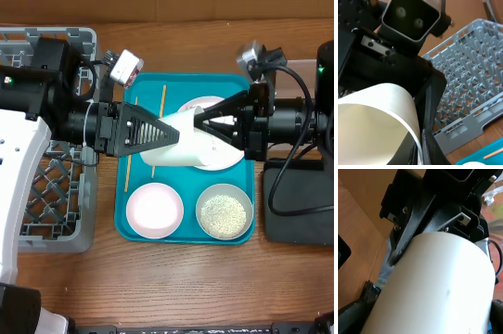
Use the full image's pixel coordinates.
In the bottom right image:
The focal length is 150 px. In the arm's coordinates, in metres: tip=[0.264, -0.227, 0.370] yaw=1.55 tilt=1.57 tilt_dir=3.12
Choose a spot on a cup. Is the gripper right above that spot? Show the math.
Cup: at (438, 288)
Where the gripper would land: (427, 304)
Gap right in the image ≈ -0.022 m (measured in the arm's xy plane; from this camera angle, the point appears right of the landing spot)
Gap up in the image ≈ -0.017 m (measured in the arm's xy plane; from this camera angle, the point appears above the landing spot)
Image right, in the arm's axes = (cos(yaw), sin(yaw)) = (cos(1.55), sin(1.55)) = (0.021, 1.000)
Image up, in the arm's axes = (-sin(yaw), cos(yaw)) = (-1.000, 0.021)
Move = gap right × image right + gap up × image up = -0.022 × (0.021, 1.000) + (-0.017) × (-1.000, 0.021) = (0.017, -0.022) m
New position = tip + move = (0.264, -0.227) + (0.017, -0.022) = (0.281, -0.249) m
Distance to move = √(0.017² + (-0.022)²) = 0.028 m
Lined up (within 0.02 m)? 0.028 ≥ 0.02, so no
